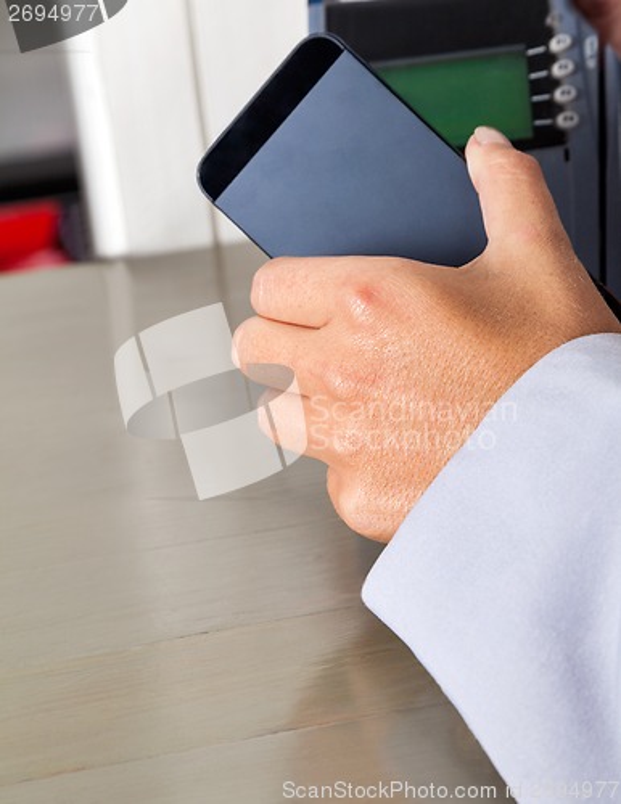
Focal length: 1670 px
> Is the black smartphone at less than 43 centimeters from the camera? (yes/no)
no
> So how far is the green display screen @ [467, 94] from the spot at [501, 623]?
~37.3 centimeters
> Judge whether the green display screen @ [467, 94] lies more than 40 centimeters away from the camera. (yes/no)
yes
> Please tell me the depth of the spot at [152, 647] as seen from the camera.
About 48.0 centimeters.
> Range to the spot at [501, 623]?
Around 42.5 centimeters.
> I need the actual distance from the black smartphone @ [340, 166] to the spot at [152, 647], not the on-screen one.
Best guess: 16.9 centimeters.
